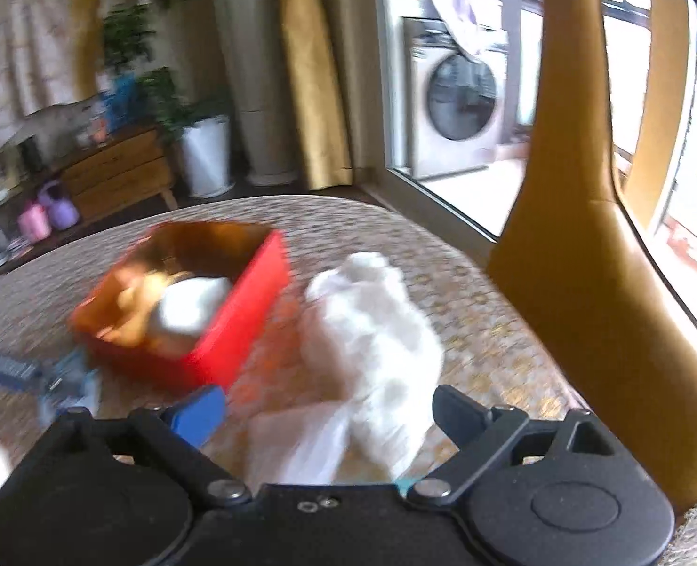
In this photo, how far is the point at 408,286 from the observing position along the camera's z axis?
1.194 ft

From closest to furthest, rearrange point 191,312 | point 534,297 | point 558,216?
point 191,312
point 558,216
point 534,297

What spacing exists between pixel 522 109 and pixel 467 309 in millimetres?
2113

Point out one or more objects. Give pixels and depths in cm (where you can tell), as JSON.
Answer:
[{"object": "clear plastic bag", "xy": [300, 446]}, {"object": "red tin", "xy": [234, 328], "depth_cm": 27.6}, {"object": "white fluffy cloth", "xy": [371, 334], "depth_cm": 26.3}]

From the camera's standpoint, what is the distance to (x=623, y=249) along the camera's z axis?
1.335 ft

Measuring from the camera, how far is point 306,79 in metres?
1.232

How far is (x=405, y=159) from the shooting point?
1582mm

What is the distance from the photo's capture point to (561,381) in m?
0.260

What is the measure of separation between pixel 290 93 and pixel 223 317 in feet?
4.363

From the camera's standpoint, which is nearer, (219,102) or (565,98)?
(565,98)

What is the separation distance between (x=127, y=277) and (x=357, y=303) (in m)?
0.267

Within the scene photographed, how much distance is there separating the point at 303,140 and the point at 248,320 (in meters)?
1.269

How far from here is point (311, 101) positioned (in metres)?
1.293

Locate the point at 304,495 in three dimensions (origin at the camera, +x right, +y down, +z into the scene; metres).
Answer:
(-0.007, 0.037, 0.053)

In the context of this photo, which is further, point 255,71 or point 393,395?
point 255,71

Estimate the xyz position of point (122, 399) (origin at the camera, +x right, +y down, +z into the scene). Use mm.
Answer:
(-217, 109, 272)

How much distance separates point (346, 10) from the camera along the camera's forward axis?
104.8cm

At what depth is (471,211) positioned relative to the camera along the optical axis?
4.935 feet
